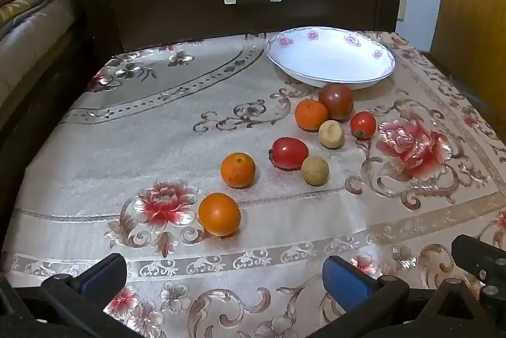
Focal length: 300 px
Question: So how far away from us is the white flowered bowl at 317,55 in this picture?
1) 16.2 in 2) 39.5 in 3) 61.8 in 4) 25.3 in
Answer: 1

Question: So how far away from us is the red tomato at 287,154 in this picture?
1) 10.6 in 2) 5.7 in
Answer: 1

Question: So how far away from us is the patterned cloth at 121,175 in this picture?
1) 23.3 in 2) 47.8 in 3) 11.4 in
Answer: 3

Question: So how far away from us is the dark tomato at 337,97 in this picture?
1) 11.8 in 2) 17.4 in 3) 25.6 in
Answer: 1

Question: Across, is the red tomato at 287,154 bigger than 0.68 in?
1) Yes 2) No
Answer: 1

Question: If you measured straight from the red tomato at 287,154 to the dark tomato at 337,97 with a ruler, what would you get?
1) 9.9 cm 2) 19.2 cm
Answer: 1

